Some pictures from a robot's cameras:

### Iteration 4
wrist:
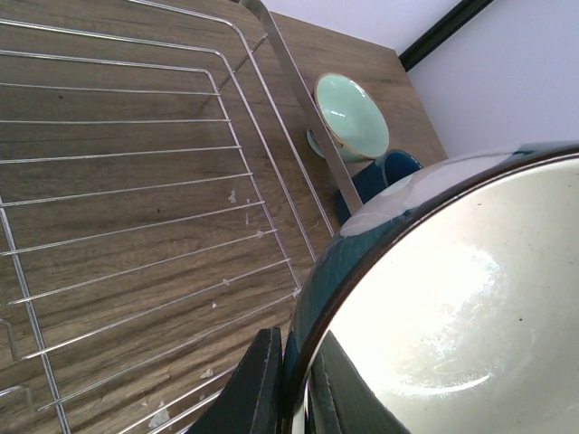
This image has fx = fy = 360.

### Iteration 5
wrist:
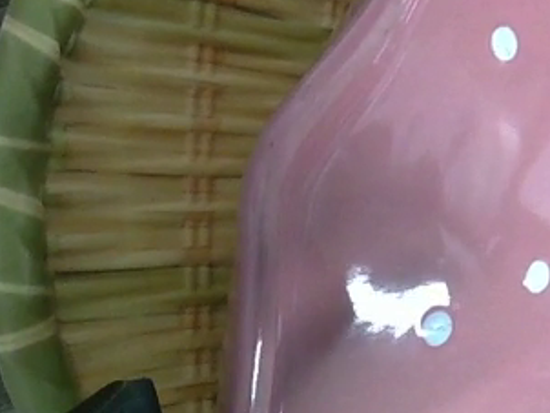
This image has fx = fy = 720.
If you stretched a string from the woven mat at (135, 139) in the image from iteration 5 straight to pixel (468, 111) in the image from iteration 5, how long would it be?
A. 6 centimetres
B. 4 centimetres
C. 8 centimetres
A.

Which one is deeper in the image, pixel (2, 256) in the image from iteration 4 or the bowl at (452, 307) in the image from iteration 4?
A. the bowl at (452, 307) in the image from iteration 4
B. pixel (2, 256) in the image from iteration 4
B.

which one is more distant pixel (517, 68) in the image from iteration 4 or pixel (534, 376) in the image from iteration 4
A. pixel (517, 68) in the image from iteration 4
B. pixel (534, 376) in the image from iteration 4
A.

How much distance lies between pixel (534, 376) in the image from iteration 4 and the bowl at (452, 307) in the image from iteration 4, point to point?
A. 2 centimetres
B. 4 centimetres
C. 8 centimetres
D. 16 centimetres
B.

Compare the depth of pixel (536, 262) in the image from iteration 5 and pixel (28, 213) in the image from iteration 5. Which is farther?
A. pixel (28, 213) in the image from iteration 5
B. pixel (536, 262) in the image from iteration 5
B.

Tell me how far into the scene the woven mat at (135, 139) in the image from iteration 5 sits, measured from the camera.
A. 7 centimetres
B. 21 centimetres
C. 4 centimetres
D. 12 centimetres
D.

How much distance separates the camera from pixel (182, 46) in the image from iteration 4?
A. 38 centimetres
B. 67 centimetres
A.

